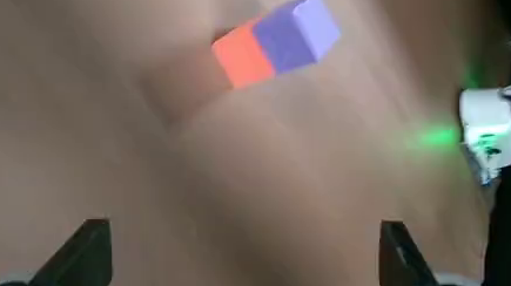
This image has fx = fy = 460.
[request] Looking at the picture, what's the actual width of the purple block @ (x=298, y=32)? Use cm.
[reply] ~8.2 cm
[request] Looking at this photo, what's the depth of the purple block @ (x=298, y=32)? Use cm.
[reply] ~45.7 cm
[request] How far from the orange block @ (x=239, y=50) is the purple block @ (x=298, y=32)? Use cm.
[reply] ~8.5 cm
